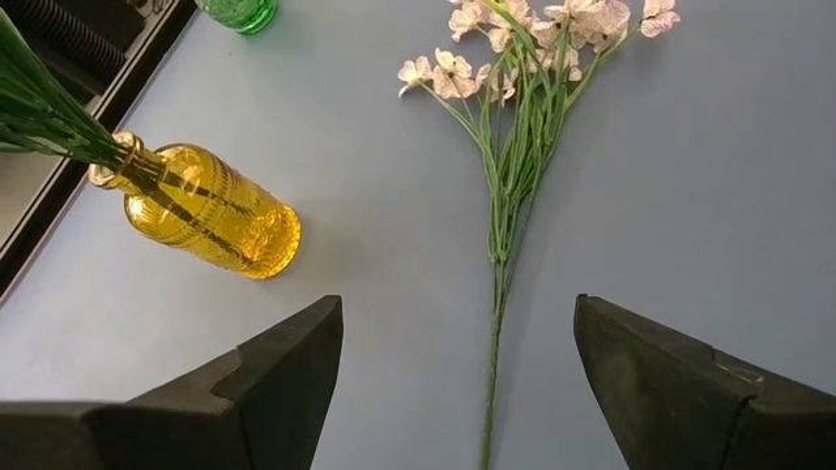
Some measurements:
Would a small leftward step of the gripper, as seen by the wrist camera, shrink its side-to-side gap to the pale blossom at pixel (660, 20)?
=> no
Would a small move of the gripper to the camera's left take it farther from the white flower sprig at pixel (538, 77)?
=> yes
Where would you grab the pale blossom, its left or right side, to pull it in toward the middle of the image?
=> left
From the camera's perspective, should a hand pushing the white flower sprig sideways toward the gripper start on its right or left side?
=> right
